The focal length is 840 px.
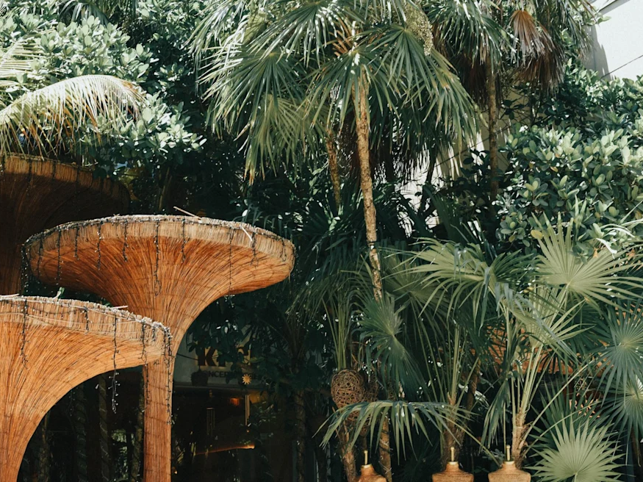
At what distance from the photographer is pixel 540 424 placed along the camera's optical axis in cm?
929

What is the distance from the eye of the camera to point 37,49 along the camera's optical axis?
25.6ft

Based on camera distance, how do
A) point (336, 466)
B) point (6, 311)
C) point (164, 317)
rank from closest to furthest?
point (6, 311) → point (164, 317) → point (336, 466)

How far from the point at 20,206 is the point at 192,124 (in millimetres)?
1915

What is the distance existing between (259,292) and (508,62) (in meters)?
3.80

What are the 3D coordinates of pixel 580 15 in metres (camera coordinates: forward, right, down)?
(9.73, 3.00, -2.61)

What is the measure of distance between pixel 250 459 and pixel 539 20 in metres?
7.28

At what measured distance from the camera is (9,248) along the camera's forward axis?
8.17m

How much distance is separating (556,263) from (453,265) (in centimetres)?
82

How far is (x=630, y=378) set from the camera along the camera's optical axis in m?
6.53

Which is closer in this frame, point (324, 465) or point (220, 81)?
point (220, 81)

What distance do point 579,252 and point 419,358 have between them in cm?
183

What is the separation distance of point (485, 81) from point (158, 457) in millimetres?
5476

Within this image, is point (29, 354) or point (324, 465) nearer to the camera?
point (29, 354)

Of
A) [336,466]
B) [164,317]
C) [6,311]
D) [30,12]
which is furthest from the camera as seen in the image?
[336,466]

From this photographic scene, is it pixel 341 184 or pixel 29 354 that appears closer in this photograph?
pixel 29 354

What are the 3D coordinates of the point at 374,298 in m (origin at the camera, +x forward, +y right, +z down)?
(7.36, 0.46, 0.51)

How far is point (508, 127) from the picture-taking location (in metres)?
9.31

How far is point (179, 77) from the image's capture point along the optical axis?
29.6 feet

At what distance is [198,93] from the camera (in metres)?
9.22

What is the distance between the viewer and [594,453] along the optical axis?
6.59 meters

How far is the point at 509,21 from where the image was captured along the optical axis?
8707 mm

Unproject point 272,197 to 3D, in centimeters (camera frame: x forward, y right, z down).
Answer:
(916, -54, -48)
